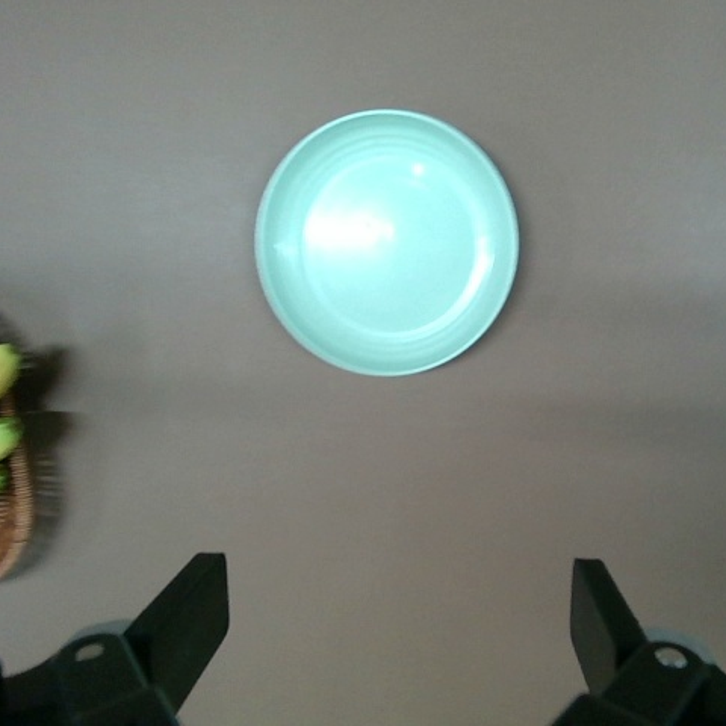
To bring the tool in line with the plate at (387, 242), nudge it left.
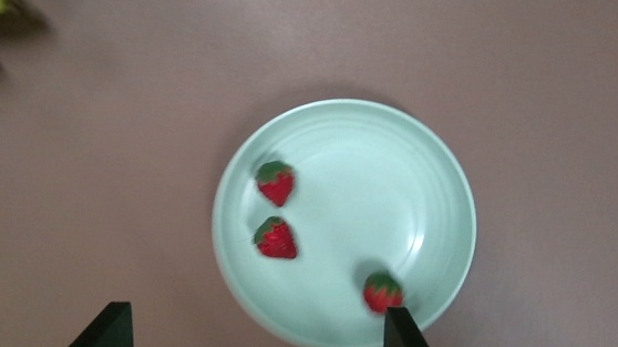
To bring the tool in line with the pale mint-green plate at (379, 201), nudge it right.
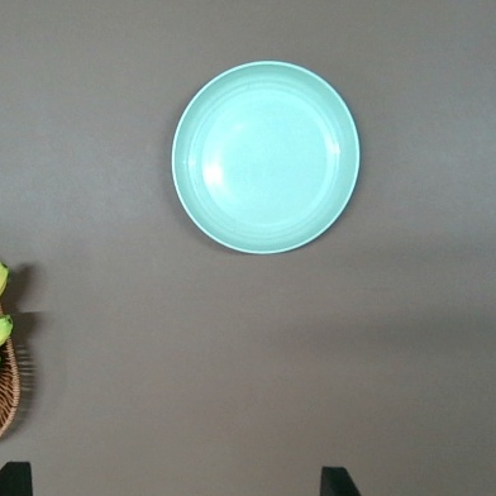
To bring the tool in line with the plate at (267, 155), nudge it right.
